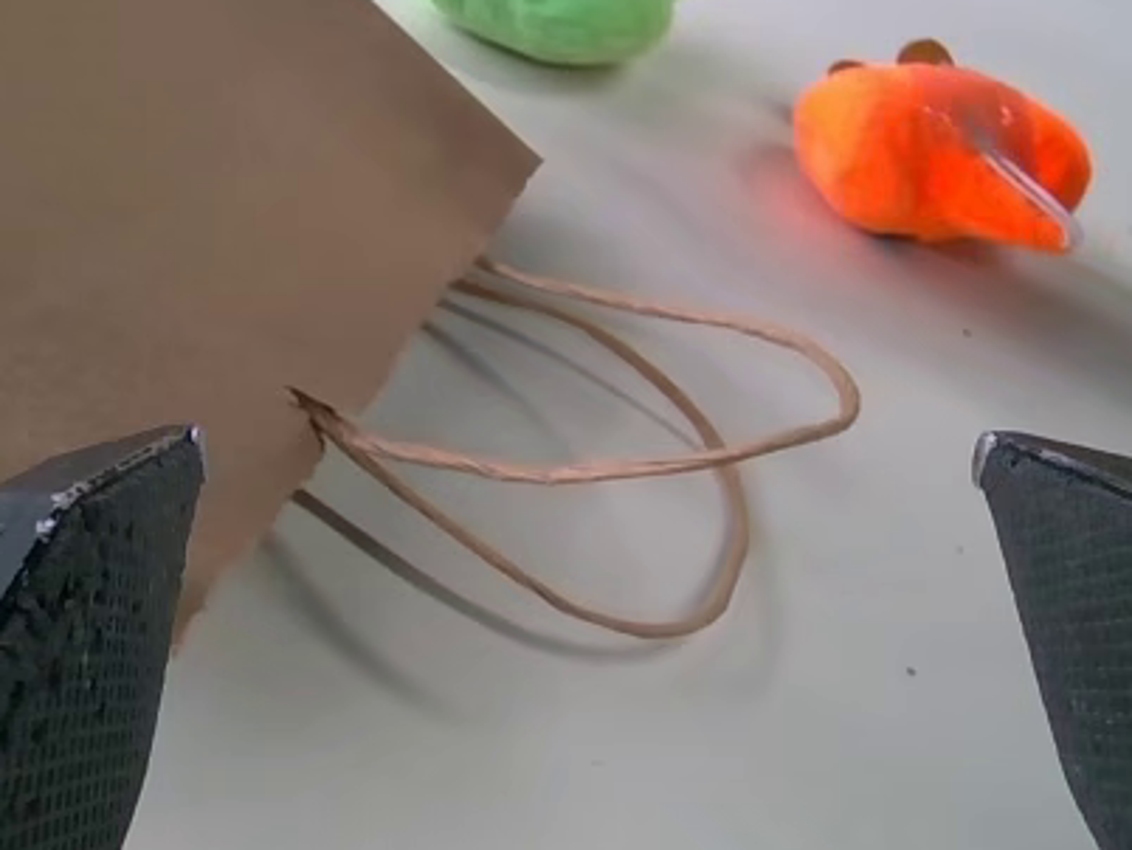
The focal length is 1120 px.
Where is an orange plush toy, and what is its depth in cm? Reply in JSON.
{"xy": [925, 150], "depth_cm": 33.3}
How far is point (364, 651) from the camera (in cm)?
20.2
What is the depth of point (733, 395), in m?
0.28
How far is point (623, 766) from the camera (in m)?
0.20
